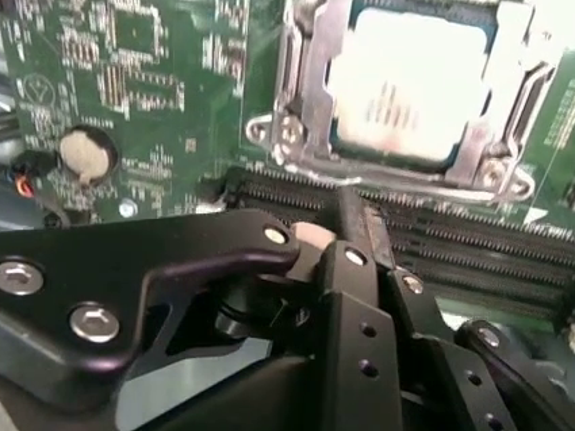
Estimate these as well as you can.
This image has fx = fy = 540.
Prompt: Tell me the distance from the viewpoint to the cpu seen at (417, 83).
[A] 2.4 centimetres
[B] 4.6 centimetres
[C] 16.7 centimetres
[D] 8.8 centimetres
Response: [C]

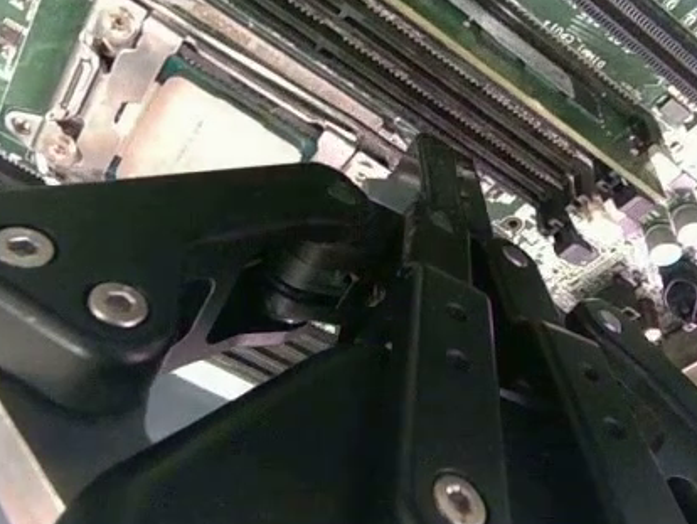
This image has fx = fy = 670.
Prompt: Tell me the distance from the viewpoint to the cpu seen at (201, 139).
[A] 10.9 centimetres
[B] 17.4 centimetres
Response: [B]

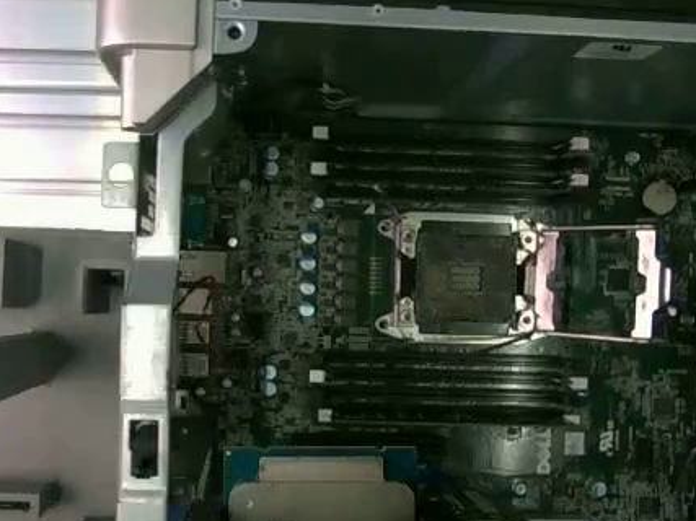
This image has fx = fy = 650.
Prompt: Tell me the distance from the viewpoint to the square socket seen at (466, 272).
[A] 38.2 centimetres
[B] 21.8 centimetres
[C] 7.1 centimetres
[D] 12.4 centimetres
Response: [A]

